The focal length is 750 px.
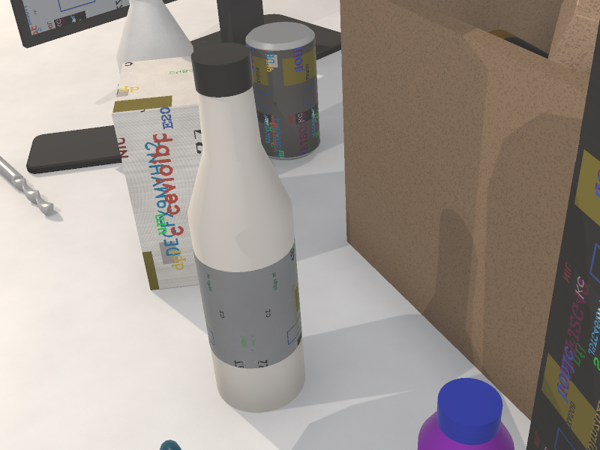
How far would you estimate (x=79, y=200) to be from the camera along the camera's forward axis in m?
0.71

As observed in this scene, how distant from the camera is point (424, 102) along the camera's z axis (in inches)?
18.11

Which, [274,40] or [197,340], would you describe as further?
[274,40]

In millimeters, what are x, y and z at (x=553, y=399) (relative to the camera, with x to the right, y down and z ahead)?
(102, 71, 303)

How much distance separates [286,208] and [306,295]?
6.71 inches

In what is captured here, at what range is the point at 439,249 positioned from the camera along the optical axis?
0.50 metres

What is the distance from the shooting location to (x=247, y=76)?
0.38 metres

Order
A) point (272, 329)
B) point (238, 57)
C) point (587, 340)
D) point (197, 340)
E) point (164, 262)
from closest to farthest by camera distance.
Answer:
1. point (587, 340)
2. point (238, 57)
3. point (272, 329)
4. point (197, 340)
5. point (164, 262)

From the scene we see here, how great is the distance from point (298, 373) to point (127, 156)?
0.627 ft

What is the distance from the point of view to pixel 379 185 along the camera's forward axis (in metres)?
0.55

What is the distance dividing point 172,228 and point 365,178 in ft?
0.49

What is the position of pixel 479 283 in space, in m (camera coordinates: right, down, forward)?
(0.112, 0.036, 0.467)

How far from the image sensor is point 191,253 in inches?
22.69

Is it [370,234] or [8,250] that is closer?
[370,234]

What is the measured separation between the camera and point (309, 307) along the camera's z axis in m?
0.56

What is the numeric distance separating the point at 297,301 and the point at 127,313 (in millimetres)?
173

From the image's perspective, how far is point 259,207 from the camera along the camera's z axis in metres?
0.40
